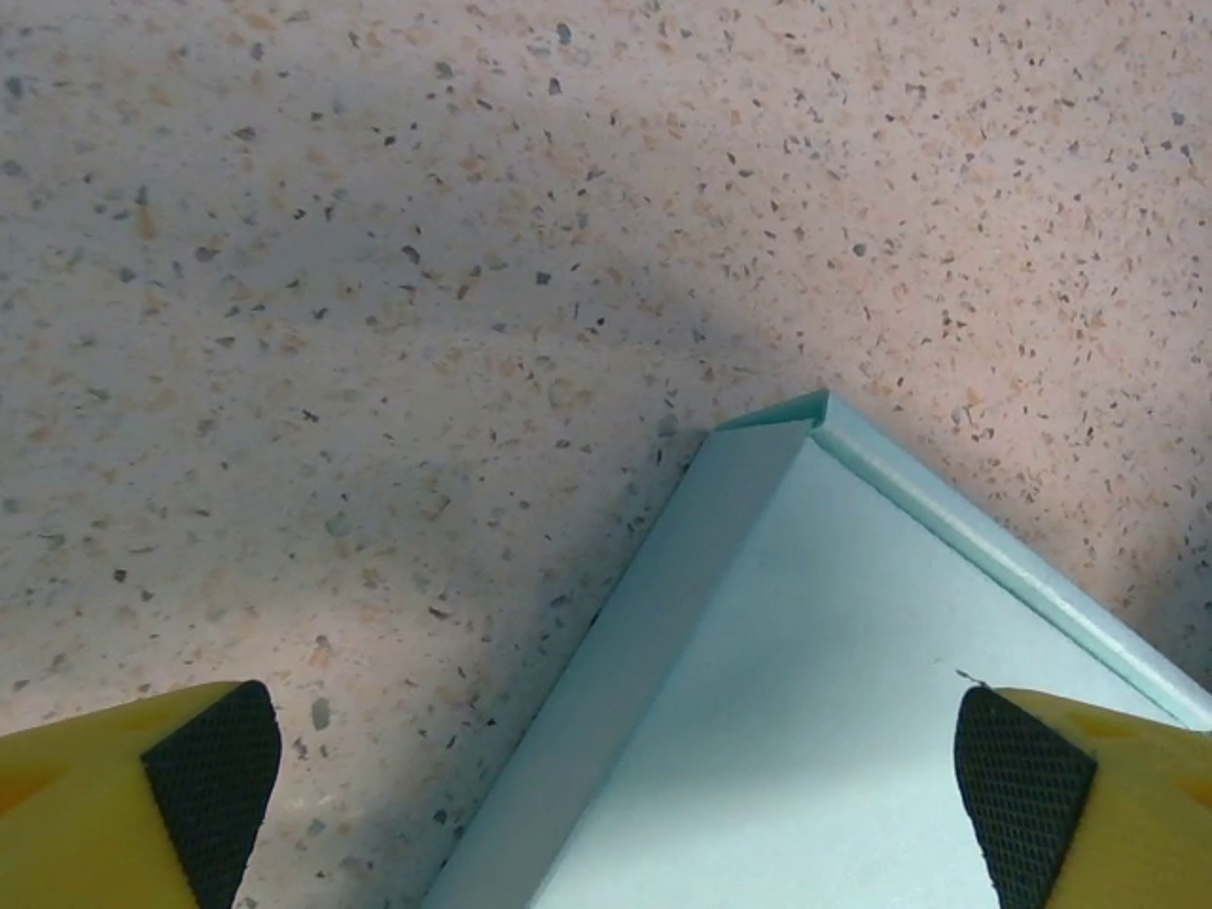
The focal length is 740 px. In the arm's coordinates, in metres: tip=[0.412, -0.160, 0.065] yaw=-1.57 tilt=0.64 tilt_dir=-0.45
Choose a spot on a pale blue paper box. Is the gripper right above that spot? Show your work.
Pale blue paper box: at (853, 654)
Going straight down, the gripper lands at: (535, 654)
Gap right in the picture ≈ 0.046 m
Gap up in the picture ≈ 0.004 m
Picture right, in the arm's axes = (cos(yaw), sin(yaw)) = (cos(-1.57), sin(-1.57)) = (0.001, -1.000)
Picture up, in the arm's axes = (-sin(yaw), cos(yaw)) = (1.000, 0.001)
Move = gap right × picture right + gap up × picture up = 0.046 × (0.001, -1.000) + 0.004 × (1.000, 0.001) = (0.004, -0.046) m
New position = tip + move = (0.412, -0.160) + (0.004, -0.046) = (0.416, -0.206) m
Length of the move = √(0.004² + (-0.046)²) = 0.046 m
Lined up (within 0.02 m)? 0.046 ≥ 0.02, so no
